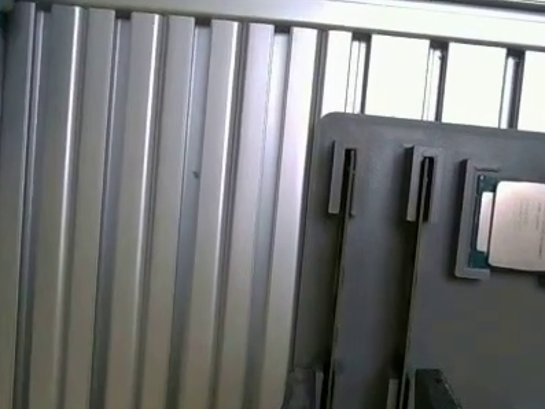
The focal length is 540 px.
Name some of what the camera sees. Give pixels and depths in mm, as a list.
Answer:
- grey holder (542, 360): 261 mm
- silver processor (525, 227): 248 mm
- ram (337, 291): 267 mm

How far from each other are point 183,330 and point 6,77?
15.7 cm

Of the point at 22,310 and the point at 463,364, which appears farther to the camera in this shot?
the point at 22,310

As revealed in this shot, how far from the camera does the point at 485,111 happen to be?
0.887ft

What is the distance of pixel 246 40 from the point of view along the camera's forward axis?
281mm

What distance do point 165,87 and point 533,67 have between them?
0.189 metres

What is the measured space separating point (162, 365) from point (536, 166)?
0.217 m

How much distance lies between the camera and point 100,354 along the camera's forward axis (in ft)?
0.947

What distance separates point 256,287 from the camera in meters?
0.281

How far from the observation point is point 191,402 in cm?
28.4

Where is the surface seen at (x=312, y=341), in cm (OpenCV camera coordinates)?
(2.1, 7.0, 27.4)

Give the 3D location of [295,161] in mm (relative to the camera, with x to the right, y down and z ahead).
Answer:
(12, -22, 278)

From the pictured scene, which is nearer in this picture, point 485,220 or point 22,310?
point 485,220

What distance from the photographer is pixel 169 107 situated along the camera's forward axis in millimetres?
283

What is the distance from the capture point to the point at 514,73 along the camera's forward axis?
0.893ft

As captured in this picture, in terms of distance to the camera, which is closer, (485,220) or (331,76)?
(485,220)

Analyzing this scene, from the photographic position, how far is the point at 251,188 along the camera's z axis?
0.921 ft

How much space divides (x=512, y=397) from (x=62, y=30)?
0.970 feet
